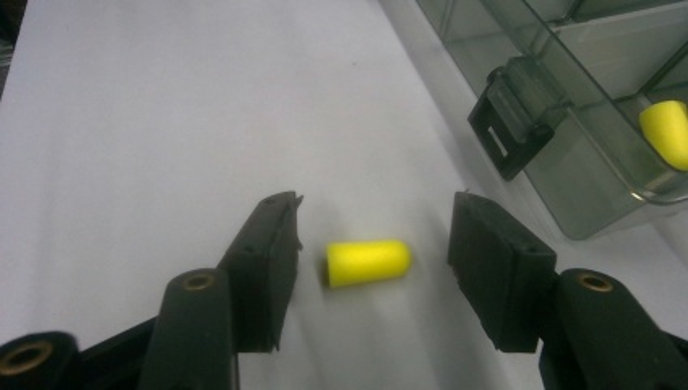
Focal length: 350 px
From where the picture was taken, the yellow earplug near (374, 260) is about 9.9 centimeters away.
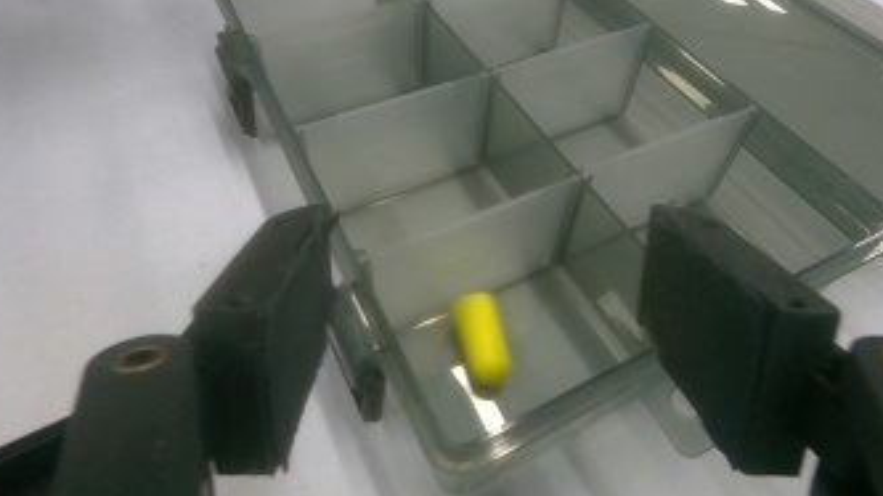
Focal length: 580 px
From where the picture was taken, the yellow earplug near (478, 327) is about 15.9 centimeters away.
